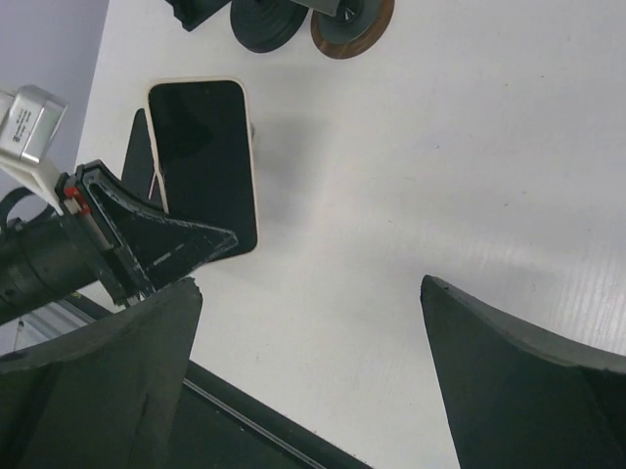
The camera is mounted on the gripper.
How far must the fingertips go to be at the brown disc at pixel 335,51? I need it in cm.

Around 32.8 centimetres.

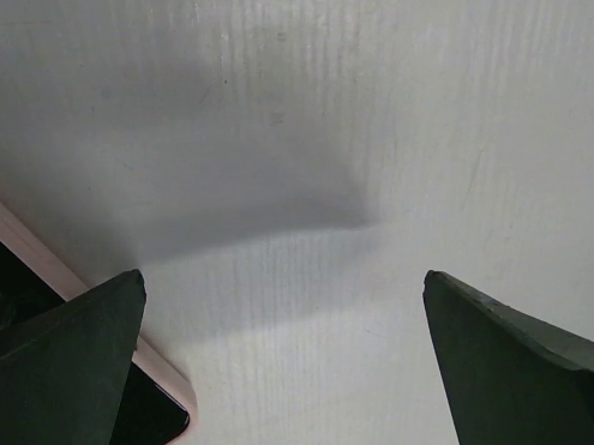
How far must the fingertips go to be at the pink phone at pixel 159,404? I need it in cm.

Around 6.7 centimetres.

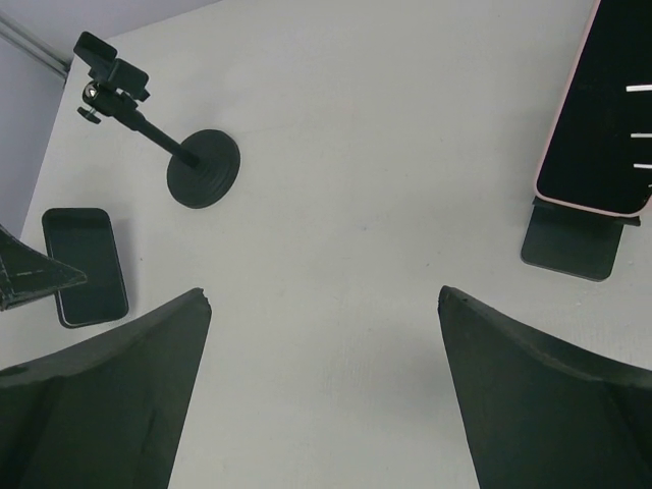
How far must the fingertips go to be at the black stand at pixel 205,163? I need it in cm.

Around 42.6 centimetres.

